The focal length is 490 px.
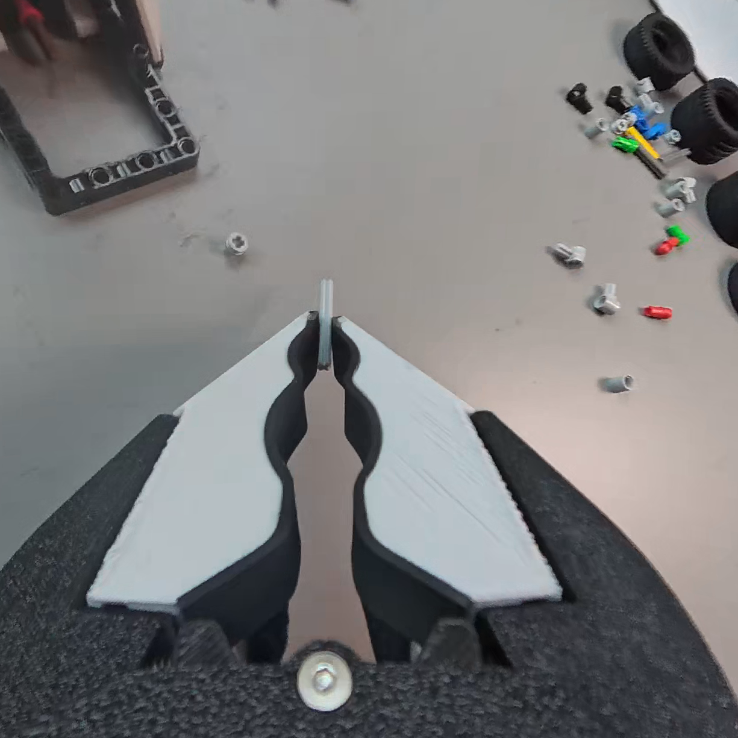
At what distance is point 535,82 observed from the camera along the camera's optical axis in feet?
0.874

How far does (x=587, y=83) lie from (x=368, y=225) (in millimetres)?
179

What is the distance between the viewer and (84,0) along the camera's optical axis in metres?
0.161

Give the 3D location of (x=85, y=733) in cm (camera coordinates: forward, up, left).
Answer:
(4.6, -3.6, 2.8)

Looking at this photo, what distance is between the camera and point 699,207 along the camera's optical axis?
11.78 inches

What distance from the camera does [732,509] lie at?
0.822 feet

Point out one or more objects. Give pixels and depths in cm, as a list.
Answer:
- thin grey axle (325, 309): 14.2 cm
- small grey bush (236, 243): 17.5 cm

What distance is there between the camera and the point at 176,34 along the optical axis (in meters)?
0.185

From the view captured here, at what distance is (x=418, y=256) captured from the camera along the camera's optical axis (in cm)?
20.9

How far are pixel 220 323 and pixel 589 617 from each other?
0.139 meters

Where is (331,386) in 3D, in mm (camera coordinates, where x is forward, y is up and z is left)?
(179, -6, 15)

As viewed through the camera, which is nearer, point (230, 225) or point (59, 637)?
point (59, 637)

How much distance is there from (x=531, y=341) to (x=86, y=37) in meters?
0.214

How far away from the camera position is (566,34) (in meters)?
0.287

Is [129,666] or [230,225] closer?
[129,666]

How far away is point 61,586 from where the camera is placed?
62mm

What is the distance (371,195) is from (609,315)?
0.434 ft

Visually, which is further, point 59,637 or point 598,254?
point 598,254
